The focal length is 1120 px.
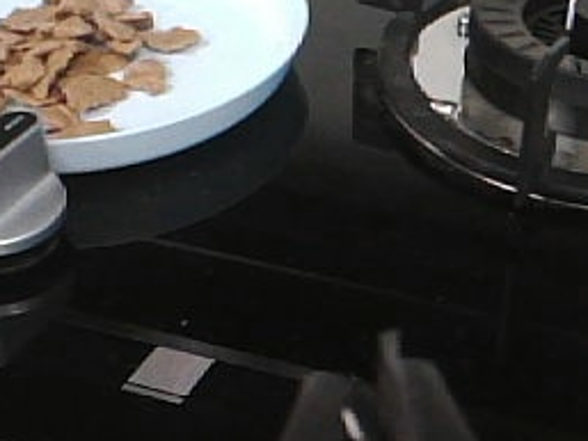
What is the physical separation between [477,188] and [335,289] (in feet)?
0.238

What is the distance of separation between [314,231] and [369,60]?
11.7 cm

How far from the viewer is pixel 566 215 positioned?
1.235 feet

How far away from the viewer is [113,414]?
309 mm

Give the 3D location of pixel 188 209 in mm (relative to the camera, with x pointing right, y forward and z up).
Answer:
(-35, 381, 4)

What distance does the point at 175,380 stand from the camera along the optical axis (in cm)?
31.9

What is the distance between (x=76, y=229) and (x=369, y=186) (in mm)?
100

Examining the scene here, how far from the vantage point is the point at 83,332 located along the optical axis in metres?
0.335

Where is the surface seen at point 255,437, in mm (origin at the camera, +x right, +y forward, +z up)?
(-10, 302, -57)

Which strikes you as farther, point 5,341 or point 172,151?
point 172,151

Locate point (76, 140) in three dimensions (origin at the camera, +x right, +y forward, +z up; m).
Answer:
(-0.071, 0.370, 0.026)

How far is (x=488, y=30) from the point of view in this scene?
41.4 centimetres

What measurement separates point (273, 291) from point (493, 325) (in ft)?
0.221

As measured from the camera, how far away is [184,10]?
1.587 ft

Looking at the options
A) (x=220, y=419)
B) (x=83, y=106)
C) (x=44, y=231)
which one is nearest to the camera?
(x=220, y=419)

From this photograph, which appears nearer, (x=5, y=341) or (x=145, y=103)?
(x=5, y=341)

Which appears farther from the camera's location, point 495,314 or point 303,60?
point 303,60

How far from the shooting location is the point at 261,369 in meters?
0.321

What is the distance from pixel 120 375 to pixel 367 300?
77mm

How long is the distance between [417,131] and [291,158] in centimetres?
4.6

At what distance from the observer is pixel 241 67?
0.442m

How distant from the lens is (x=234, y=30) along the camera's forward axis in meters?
0.466

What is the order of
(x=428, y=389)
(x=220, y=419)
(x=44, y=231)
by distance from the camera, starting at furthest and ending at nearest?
(x=44, y=231), (x=220, y=419), (x=428, y=389)
